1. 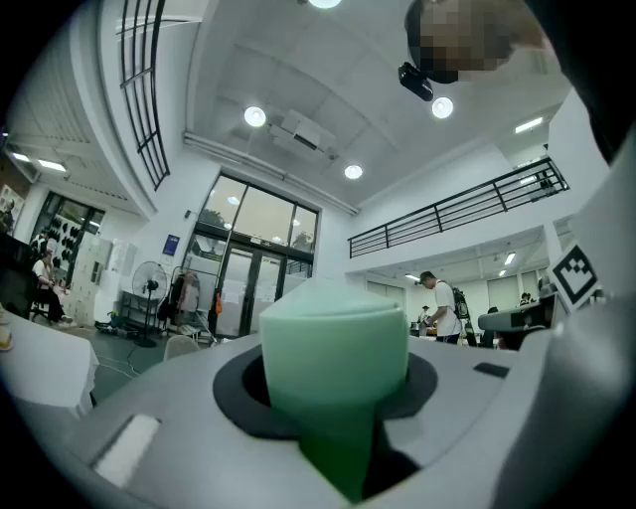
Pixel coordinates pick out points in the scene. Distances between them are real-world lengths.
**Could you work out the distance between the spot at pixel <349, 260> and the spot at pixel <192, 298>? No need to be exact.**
4.4 m.

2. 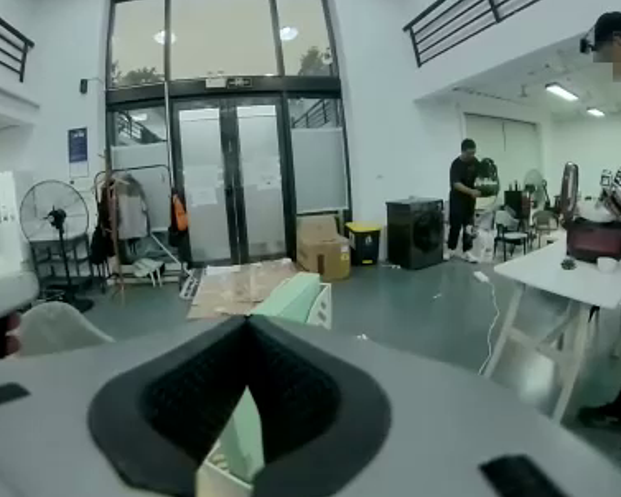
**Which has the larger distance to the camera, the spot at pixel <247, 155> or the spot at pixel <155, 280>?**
The spot at pixel <247, 155>.

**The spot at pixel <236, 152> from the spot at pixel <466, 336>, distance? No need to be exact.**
3.1 m.

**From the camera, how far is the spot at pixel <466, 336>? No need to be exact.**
1.8 m.

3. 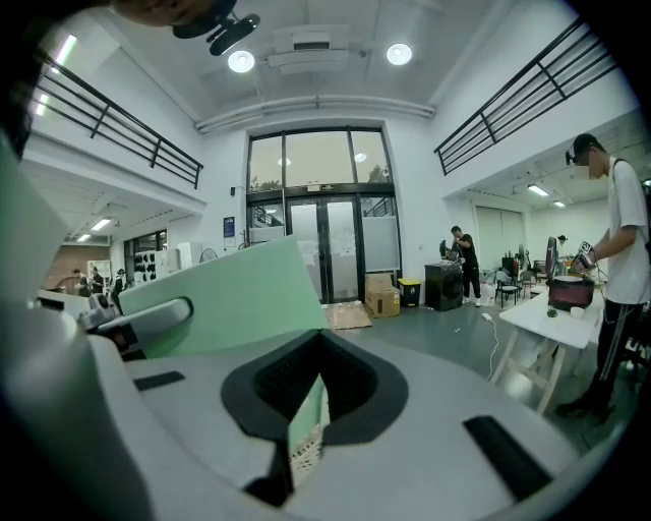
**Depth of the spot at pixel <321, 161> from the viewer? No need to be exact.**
3.2 m.

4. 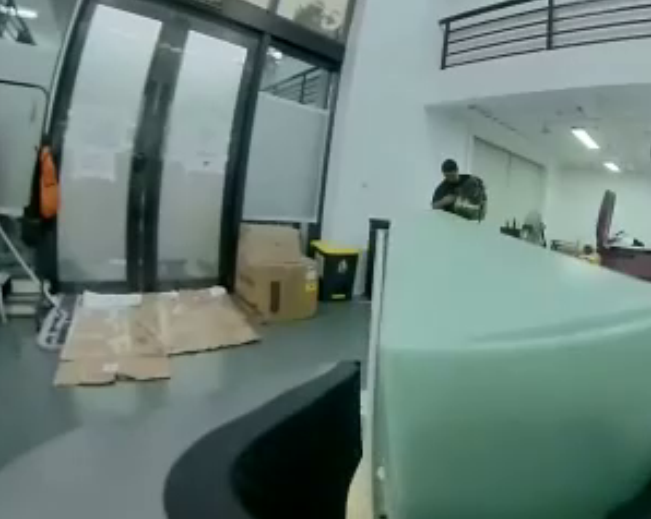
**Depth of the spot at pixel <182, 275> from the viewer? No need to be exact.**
3.0 m.

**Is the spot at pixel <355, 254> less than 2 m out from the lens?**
No.

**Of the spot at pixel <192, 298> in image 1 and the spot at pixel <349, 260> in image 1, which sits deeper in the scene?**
The spot at pixel <349, 260> in image 1.

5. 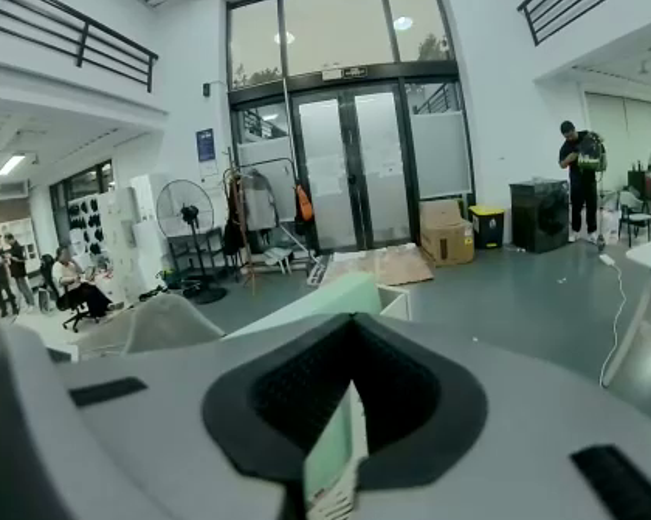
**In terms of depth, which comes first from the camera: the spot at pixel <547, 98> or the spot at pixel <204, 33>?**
The spot at pixel <547, 98>.

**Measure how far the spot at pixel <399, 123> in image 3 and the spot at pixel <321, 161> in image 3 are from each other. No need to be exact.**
2.2 m.

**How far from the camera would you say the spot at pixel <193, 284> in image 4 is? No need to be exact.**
3.0 m.

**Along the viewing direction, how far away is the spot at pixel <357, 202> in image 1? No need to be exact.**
5.2 m.

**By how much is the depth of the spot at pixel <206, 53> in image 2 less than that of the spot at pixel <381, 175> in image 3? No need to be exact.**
0.7 m.

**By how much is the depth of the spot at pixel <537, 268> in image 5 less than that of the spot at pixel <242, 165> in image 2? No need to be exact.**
1.2 m.

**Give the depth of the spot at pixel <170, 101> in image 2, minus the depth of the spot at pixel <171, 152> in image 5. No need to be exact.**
-0.4 m.

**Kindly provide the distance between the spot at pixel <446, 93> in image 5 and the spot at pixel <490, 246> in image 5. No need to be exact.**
2.2 m.

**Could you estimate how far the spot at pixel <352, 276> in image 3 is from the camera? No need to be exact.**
3.2 m.

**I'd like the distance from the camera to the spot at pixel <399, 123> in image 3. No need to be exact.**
2.8 m.

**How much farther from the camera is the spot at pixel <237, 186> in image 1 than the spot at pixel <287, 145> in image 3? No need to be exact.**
0.6 m.

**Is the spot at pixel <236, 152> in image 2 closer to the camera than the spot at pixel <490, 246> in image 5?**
No.

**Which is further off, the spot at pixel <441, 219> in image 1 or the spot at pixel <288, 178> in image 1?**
The spot at pixel <288, 178> in image 1.

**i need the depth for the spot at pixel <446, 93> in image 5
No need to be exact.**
2.4 m.

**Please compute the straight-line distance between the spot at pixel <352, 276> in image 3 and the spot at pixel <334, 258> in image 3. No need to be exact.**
0.5 m.

